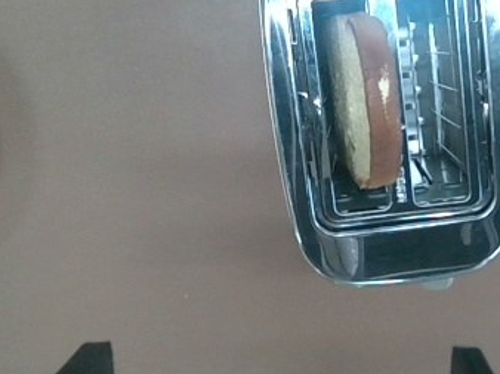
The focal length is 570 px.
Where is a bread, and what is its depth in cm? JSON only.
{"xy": [363, 74], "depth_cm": 31.6}
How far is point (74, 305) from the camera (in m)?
0.590
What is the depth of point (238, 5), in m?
0.535
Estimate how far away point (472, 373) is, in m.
0.131
